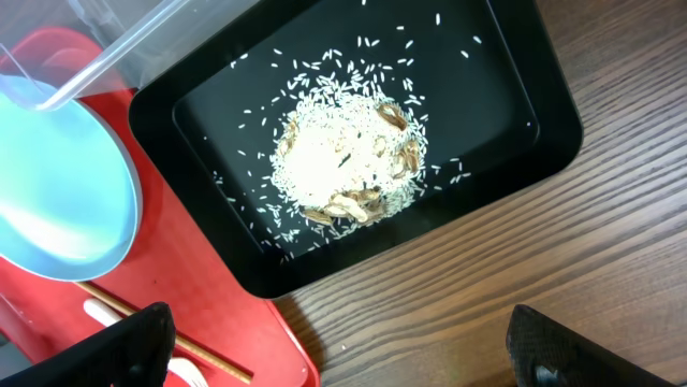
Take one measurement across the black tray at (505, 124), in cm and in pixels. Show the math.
True size ≈ 27.0 cm
Opposite edges: (174, 191), (544, 29)
Apparent size = √((544 − 174)² + (191 − 29)²) = 404 px
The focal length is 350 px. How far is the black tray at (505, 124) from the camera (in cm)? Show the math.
Distance = focal length × true size / apparent size = 350 × 27.0 / 404 = 23.4 cm
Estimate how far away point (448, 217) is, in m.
0.255
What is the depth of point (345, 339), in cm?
34.1
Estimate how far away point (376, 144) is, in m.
0.267
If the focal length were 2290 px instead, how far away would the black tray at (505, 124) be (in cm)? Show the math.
Distance = focal length × true size / apparent size = 2290 × 27.0 / 404 = 153.0 cm
